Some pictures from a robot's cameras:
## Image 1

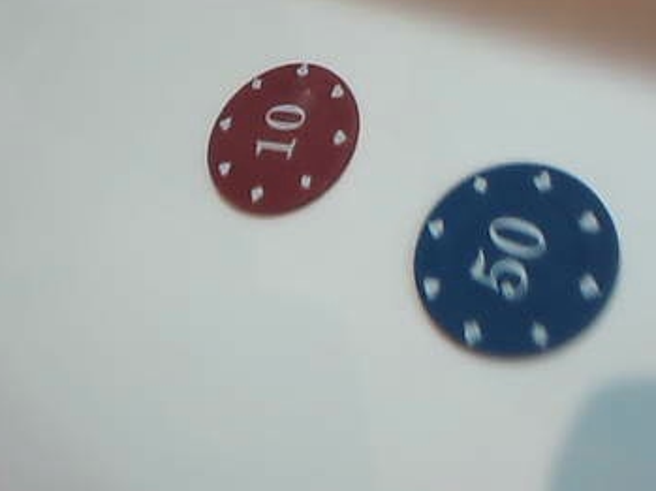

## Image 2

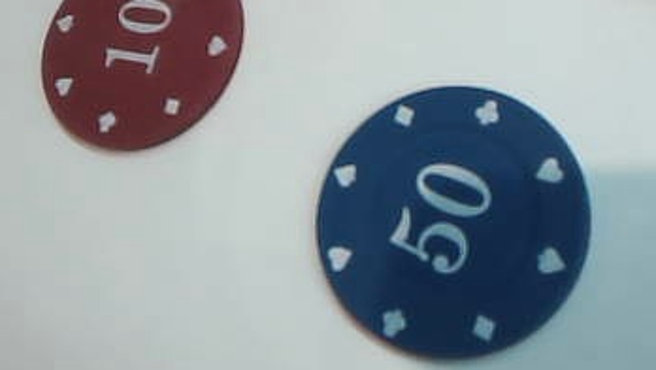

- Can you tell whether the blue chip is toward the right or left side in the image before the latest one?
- right
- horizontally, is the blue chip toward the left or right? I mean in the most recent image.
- right
